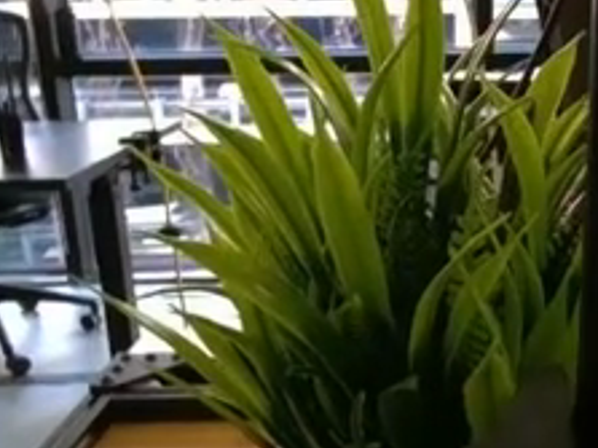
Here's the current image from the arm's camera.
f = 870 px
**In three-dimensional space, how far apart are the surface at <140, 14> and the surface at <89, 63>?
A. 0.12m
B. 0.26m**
B

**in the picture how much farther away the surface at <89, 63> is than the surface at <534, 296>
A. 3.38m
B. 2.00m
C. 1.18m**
A

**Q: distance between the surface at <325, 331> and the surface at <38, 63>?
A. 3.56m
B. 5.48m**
A

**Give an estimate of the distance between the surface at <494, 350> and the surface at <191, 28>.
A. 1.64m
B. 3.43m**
B

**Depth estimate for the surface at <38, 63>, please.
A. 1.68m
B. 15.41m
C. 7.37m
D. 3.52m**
D

